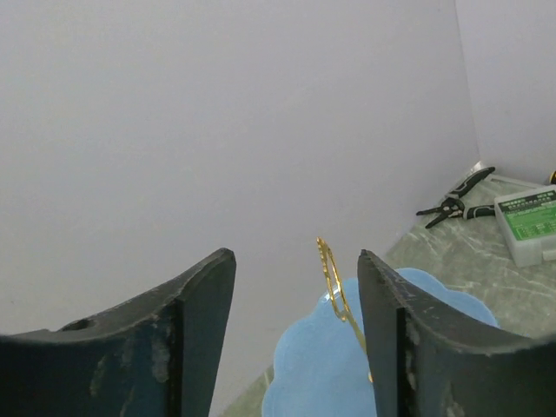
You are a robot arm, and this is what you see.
Check which of the spot at pixel (412, 69) and the spot at pixel (122, 162) is farther from the camera.
[1] the spot at pixel (122, 162)
[2] the spot at pixel (412, 69)
2
the spot at pixel (267, 381) further than 20 cm from cam
[1] Yes
[2] No
1
What depth does the camera see the spot at pixel (294, 230) at?
[1] 50.4 cm
[2] 33.5 cm
1
Which is further into the scene, the spot at pixel (68, 17) or the spot at pixel (406, 168)?
[1] the spot at pixel (68, 17)
[2] the spot at pixel (406, 168)
2
is the camera less than 30 cm away from the spot at pixel (542, 232)
[1] No
[2] Yes
1
